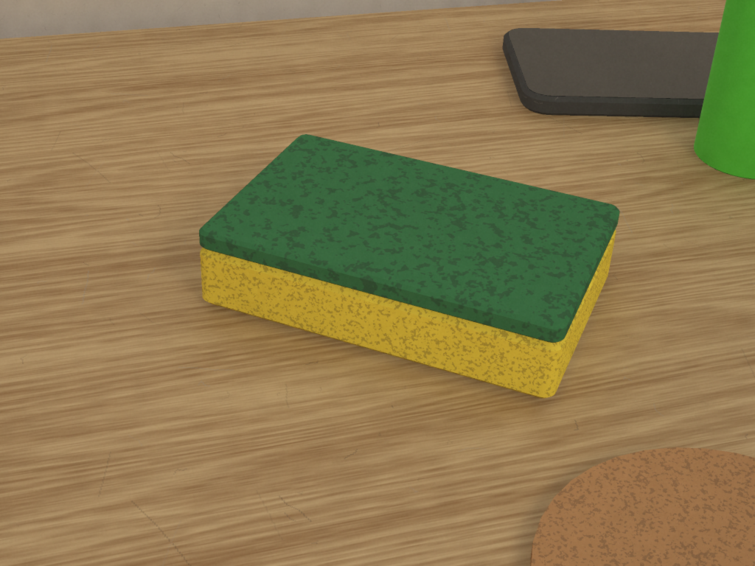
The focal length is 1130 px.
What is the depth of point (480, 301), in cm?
29.8
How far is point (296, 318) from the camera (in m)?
0.323
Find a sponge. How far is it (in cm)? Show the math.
Pixel: (413, 261)
Edges: (228, 202), (594, 306)
Span in the image = sqrt((594 - 228)**2 + (306 - 202)**2) = 380 px
Real span ~ 11.1 cm
Distance = focal length * real span / span in the image = 1130 * 11.1 / 380 = 33.0 cm
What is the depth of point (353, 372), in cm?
31.2
